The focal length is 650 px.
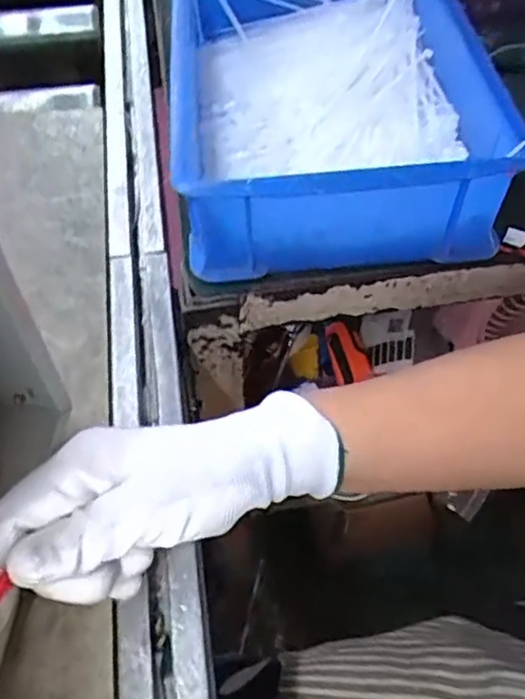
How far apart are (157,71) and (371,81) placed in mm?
196

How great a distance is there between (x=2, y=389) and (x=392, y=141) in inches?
11.57

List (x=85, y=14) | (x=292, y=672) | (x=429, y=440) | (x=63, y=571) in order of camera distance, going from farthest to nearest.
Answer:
(x=85, y=14)
(x=292, y=672)
(x=429, y=440)
(x=63, y=571)

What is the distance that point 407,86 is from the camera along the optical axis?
0.464m

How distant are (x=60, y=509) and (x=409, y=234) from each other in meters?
0.256

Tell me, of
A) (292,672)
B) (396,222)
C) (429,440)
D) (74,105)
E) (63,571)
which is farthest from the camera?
(74,105)

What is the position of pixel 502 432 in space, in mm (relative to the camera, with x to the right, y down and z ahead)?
(126, 43, 343)

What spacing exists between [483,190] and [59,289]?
0.273 meters

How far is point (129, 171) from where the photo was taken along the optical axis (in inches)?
20.07

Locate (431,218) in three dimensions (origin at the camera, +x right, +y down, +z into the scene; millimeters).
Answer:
(101, -78, 386)

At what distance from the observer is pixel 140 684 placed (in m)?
0.301

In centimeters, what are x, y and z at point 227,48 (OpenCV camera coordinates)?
(-2.9, -25.1, 53.0)

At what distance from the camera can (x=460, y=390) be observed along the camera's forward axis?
0.334m

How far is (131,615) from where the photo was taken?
317 millimetres

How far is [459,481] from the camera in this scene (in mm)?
350

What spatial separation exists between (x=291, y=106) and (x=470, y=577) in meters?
0.789

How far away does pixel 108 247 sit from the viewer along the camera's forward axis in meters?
0.458

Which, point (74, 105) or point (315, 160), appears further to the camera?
point (74, 105)

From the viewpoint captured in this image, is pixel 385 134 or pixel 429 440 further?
pixel 385 134

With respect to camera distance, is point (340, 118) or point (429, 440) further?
point (340, 118)

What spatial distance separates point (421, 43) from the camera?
496 millimetres

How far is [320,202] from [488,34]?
374 mm

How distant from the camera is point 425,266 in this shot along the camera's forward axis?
42.7 cm
